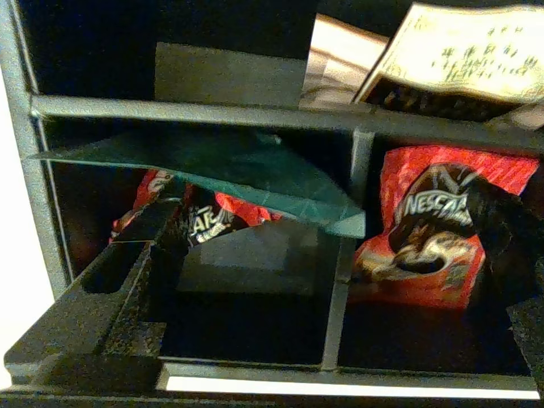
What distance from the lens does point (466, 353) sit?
16.3cm

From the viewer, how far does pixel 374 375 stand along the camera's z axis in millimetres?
157

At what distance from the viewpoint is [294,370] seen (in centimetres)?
16.3

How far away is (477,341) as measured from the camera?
0.17m

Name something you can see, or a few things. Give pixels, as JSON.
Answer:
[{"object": "white paper slip", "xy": [481, 54]}]

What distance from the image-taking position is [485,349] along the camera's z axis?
16.4 centimetres
